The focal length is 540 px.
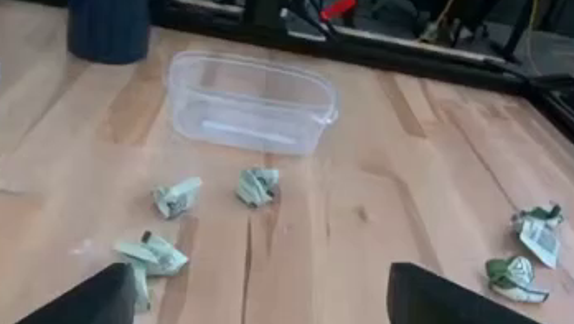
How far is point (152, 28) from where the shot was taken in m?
0.686

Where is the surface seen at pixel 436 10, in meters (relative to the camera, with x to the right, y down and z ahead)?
(0.954, -0.977, 3.737)

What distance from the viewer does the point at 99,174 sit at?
0.370m

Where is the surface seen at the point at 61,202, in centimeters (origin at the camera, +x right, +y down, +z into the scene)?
(-14.6, 2.6, 33.3)

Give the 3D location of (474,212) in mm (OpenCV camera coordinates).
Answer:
(146, 41, 446)

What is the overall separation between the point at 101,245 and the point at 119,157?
0.347 ft

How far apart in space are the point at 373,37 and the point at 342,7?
69 millimetres

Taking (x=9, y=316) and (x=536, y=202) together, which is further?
(x=536, y=202)

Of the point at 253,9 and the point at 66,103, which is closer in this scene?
the point at 66,103

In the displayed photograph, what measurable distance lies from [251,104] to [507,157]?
276 millimetres

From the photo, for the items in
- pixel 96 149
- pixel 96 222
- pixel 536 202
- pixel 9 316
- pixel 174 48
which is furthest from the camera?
pixel 174 48

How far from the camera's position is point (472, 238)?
1.351ft

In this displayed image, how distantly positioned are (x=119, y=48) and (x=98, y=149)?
185 mm

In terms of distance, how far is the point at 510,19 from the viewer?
3.960 m

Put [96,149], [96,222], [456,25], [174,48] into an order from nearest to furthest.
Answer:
[96,222], [96,149], [174,48], [456,25]

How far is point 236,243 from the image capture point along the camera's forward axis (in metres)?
0.339

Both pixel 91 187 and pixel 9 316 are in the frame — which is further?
pixel 91 187

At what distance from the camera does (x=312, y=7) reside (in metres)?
0.764

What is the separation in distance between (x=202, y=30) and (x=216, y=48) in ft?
0.181

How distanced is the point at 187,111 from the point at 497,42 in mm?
3926

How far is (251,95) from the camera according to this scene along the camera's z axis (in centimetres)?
55.6

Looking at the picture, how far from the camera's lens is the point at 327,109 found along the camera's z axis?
454mm

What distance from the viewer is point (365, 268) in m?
0.348
